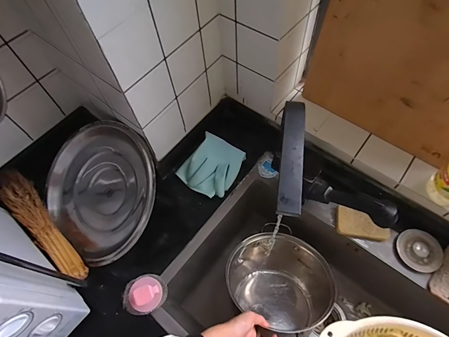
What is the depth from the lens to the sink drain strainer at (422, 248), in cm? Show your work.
Opposite edges: (396, 251), (443, 251)
Real span across the view ≈ 9.8 cm
Span in pixels = 443 − 396 = 47 px
Focal length ≈ 290 px
Depth = focal length × real span ÷ span in pixels = 290 × 9.8 ÷ 47 = 60.5 cm
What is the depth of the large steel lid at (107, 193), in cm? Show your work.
Opposite edges: (103, 120), (102, 266)
Real span across the view ≈ 32.7 cm
Span in pixels = √((103 − 102)² + (266 − 120)²) = 146 px
Depth = focal length × real span ÷ span in pixels = 290 × 32.7 ÷ 146 = 65.0 cm
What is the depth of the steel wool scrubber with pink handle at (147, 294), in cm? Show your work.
Opposite edges: (122, 294), (167, 294)
Real span across the view ≈ 8.7 cm
Span in pixels = 167 − 122 = 45 px
Depth = focal length × real span ÷ span in pixels = 290 × 8.7 ÷ 45 = 56.1 cm
